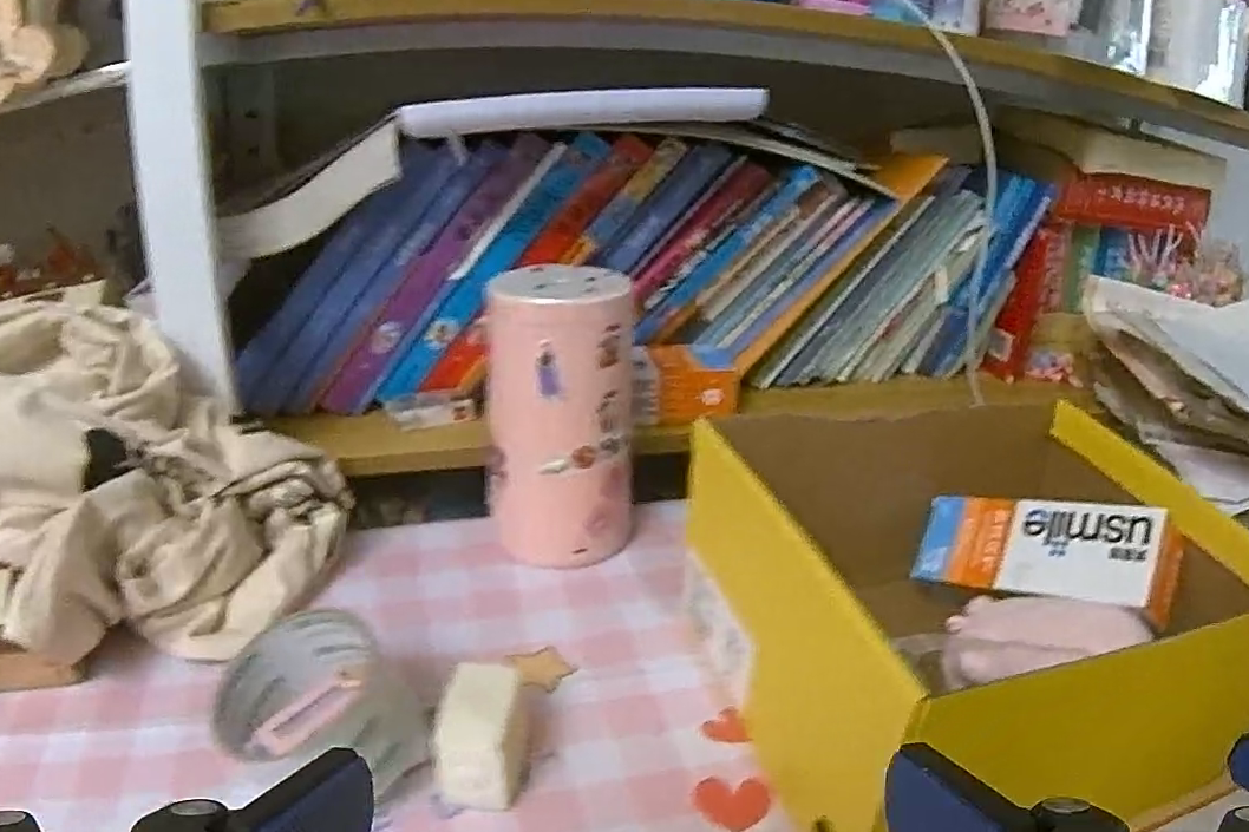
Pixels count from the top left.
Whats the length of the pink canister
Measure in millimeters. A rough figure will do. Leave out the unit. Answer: 179
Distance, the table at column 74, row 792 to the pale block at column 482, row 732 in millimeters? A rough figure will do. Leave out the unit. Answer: 209
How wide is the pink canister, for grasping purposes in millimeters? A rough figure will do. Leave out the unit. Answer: 84
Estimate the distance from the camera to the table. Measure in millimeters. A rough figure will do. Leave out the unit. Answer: 348
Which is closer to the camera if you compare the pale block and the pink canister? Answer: pale block
